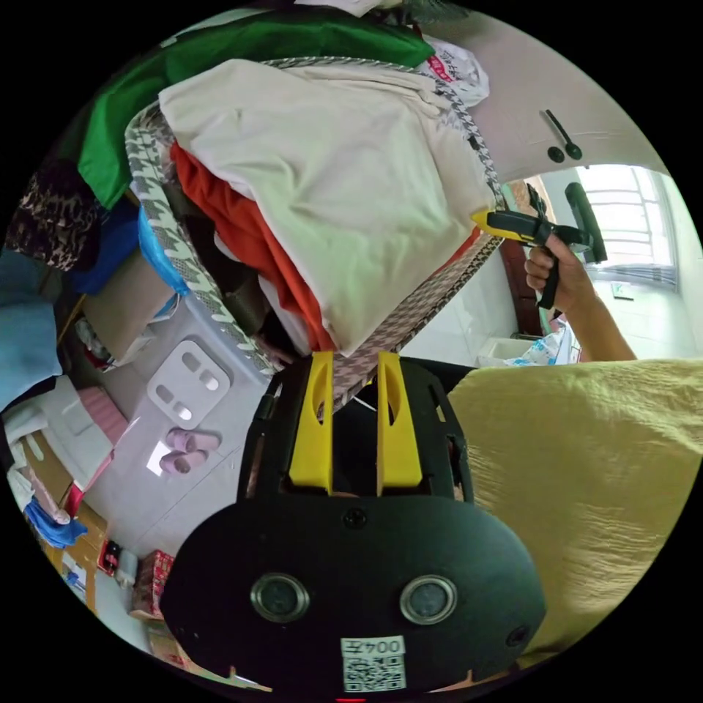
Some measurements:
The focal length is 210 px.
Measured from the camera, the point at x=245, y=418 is 1.08 metres away.
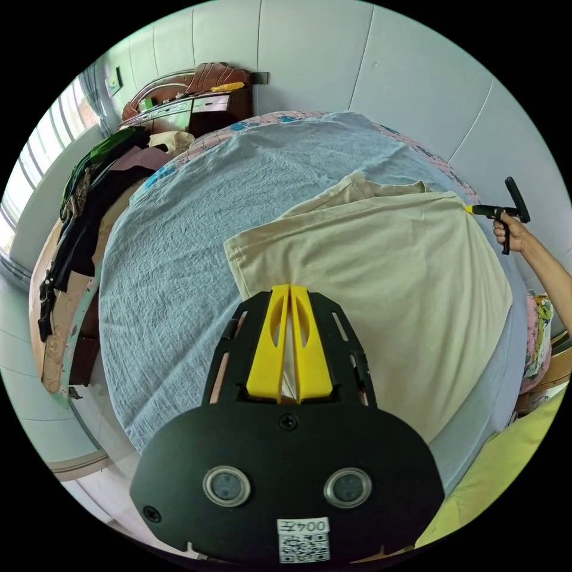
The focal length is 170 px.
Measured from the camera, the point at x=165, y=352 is 0.20 metres away.
